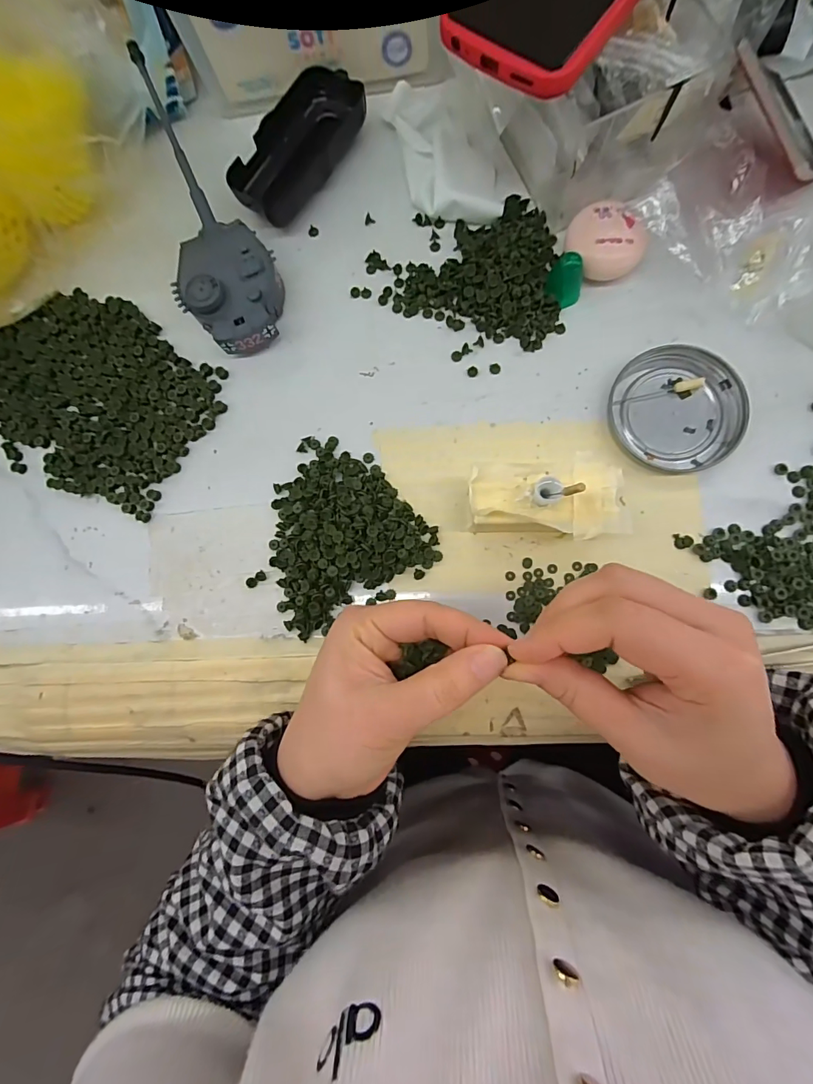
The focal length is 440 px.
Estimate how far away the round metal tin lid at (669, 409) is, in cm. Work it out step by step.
Edge pixels: (607, 409), (750, 409)
Physical size ~ 8.9 cm
Apparent size = 750 - 607 = 143 px
Distance from the camera = focal length * physical size / apparent size = 440 * 8.9 / 143 = 27.4 cm
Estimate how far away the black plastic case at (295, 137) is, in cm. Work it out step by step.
Edge pixels: (346, 74), (249, 209)
Physical size ~ 11.8 cm
Apparent size = sqrt((346 - 249)**2 + (209 - 74)**2) = 166 px
Distance from the camera = focal length * physical size / apparent size = 440 * 11.8 / 166 = 31.3 cm
